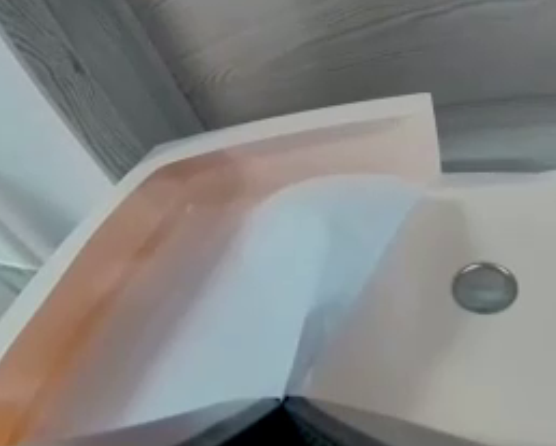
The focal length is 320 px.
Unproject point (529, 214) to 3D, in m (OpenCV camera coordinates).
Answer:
(0.132, -0.006, 0.146)

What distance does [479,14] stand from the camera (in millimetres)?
193

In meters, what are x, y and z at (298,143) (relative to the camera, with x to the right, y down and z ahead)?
(0.013, -0.050, 0.203)

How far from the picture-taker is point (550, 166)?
163 mm

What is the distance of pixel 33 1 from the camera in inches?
8.10

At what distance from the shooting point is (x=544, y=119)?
7.70 inches

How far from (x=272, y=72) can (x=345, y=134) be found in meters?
0.15

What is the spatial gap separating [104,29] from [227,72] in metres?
0.12

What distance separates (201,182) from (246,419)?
18.3 centimetres

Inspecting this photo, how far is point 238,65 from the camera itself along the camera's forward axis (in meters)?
0.30

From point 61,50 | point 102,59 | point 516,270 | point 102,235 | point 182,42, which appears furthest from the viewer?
point 182,42

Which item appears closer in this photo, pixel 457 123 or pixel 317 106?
pixel 457 123

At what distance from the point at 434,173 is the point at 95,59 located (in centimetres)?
29.5

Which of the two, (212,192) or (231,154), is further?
(212,192)

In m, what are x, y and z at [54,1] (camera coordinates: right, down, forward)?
(-0.191, -0.192, 0.221)

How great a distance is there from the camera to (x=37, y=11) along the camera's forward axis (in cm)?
21.0

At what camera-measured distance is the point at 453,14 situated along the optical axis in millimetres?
202

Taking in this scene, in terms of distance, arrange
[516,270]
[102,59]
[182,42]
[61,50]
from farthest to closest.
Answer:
[182,42] → [102,59] → [61,50] → [516,270]

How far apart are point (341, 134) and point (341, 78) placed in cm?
11.6

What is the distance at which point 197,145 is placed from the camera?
23.9 centimetres

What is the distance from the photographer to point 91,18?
0.25 metres

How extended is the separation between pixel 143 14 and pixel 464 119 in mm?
317

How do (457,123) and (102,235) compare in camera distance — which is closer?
(102,235)
